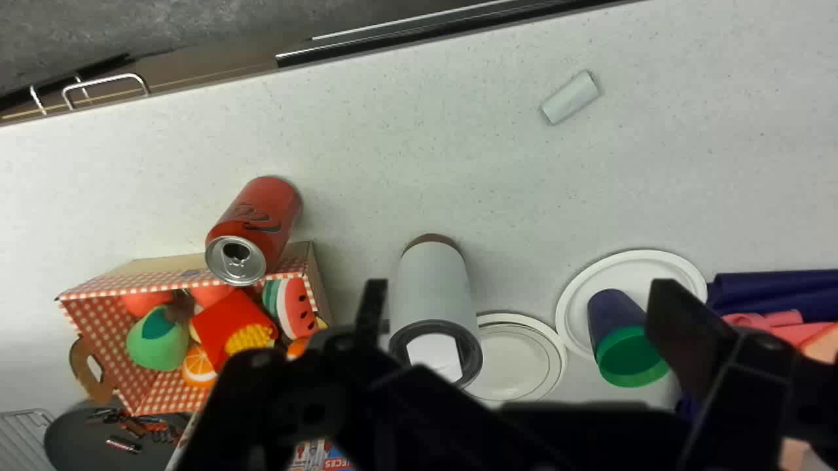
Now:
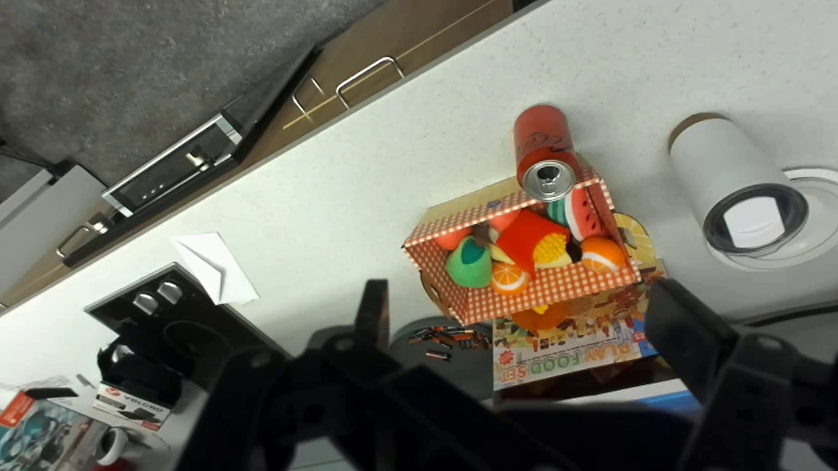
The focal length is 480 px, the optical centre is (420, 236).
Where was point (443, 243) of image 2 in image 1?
[131, 305]
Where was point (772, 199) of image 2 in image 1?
[453, 340]
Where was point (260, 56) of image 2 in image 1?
[69, 46]
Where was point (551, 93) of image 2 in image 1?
[288, 168]
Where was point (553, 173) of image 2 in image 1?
[243, 254]
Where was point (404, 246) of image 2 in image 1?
[60, 298]
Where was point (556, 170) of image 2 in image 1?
[246, 251]
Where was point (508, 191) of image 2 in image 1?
hidden
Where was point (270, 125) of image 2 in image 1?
[2, 112]
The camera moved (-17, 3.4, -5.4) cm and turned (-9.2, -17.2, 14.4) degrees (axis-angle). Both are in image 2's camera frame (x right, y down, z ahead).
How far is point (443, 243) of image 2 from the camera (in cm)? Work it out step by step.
Match in image 1: (131, 305)
Lens distortion: small
Without the rotation = (131, 305) rotated by (9.2, 17.2, -14.4) degrees = (317, 268)
Parallax in x = 317 - 443 = -126 px
Pixels from centre = 317 - 420 = -103 px
Depth = (focal length * move right - pixels from centre * move ahead) / parallax = (480 * (-17) - (-103) * (-5.4)) / (-126) = (-8160 - 556.2) / (-126) = -8716.2 / (-126) = 69.2 cm
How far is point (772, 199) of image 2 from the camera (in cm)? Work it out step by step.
Match in image 1: (453, 340)
Lens distortion: small
Without the rotation = (453, 340) rotated by (9.2, 17.2, -14.4) degrees = (619, 236)
Parallax in x = 619 - 772 = -153 px
Pixels from centre = 619 - 420 = 199 px
Depth = (focal length * move right - pixels from centre * move ahead) / parallax = (480 * (-17) - 199 * (-5.4)) / (-153) = (-8160 - (-1074.6)) / (-153) = -7085.4 / (-153) = 46.3 cm
